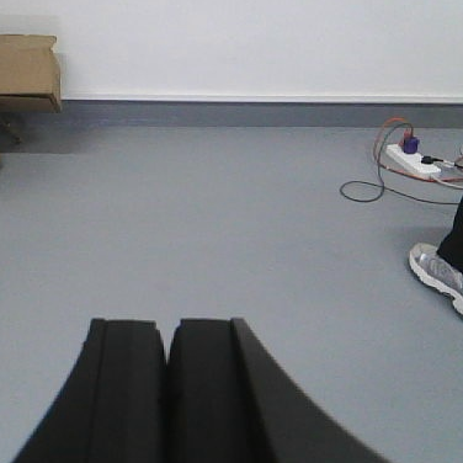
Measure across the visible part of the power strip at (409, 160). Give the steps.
Physical size ≈ 20.7 cm
Edge pixels: (385, 149), (438, 175)
Size in the image = √((438 - 385)² + (175 - 149)²) = 59 px
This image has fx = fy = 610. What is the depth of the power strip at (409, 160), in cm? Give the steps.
Distance from the camera = focal length · physical size / size in the image = 610 · 20.7 / 59 = 214.0 cm
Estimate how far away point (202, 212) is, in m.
1.874
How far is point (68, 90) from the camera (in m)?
2.329
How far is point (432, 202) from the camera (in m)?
1.952
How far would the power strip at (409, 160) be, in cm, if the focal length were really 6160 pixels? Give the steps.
Distance from the camera = focal length · physical size / size in the image = 6160 · 20.7 / 59 = 2161.2 cm
